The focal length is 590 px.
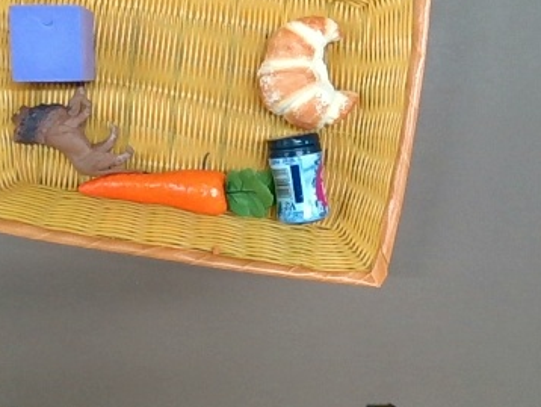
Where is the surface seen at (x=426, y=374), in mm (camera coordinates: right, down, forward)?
(160, 175, 610)

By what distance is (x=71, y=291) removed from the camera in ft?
1.890

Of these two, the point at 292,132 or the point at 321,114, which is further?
the point at 292,132

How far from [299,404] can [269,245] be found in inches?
7.36

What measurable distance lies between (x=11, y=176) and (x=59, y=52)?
137mm

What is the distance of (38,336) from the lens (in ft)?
1.912

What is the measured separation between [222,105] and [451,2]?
0.229 metres

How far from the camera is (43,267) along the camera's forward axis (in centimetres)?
57.0

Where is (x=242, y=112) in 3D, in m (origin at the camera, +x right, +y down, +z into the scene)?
(-0.027, -0.085, 0.550)

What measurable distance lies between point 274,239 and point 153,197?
4.67 inches

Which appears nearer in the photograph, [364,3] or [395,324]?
[364,3]

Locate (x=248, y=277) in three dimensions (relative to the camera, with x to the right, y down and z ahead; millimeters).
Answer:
(-22, 74, 582)

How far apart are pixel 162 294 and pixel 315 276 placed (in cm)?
16.2

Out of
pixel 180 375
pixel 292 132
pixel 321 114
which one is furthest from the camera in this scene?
pixel 180 375

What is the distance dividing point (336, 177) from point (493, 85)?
0.169 m

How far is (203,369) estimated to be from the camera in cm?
59.7

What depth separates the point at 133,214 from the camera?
0.539 m

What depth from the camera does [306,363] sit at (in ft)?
1.974

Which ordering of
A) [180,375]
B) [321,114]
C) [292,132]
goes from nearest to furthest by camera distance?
[321,114] → [292,132] → [180,375]

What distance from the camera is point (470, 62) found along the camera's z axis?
55.5 cm

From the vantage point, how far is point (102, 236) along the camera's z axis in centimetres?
51.1

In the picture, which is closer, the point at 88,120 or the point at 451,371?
the point at 88,120

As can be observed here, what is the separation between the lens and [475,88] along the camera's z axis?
559 mm
